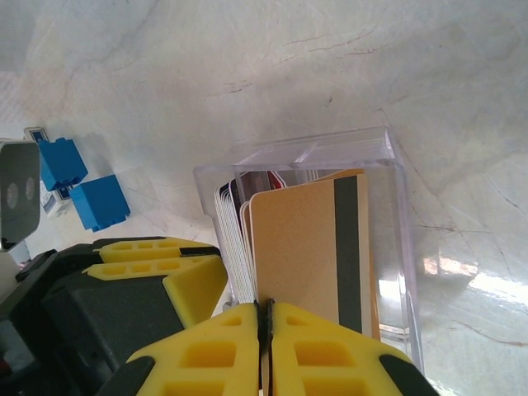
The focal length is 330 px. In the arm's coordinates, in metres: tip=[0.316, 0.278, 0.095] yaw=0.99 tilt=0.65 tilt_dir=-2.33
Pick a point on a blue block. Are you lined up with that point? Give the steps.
Blue block: at (100, 202)
Where the gripper would land if lowered vertically: (298, 289)
Offset right in the image: about -0.224 m
Offset up in the image: about -0.032 m (measured in the arm's xy plane; from this camera angle, the point appears above the landing spot)
Image right, in the arm's axes = (cos(yaw), sin(yaw)) = (cos(0.99), sin(0.99)) = (0.549, 0.836)
Image up, in the arm's axes = (-sin(yaw), cos(yaw)) = (-0.836, 0.549)
Move = offset right * image right + offset up * image up = -0.224 * (0.549, 0.836) + (-0.032) * (-0.836, 0.549) = (-0.096, -0.205) m
Target = tip + move = (0.316, 0.278) + (-0.096, -0.205) = (0.220, 0.073) m
Length of the move = sqrt((-0.096)^2 + (-0.205)^2) = 0.226 m
Lined up (within 0.02 m)? 0.226 >= 0.02, so no
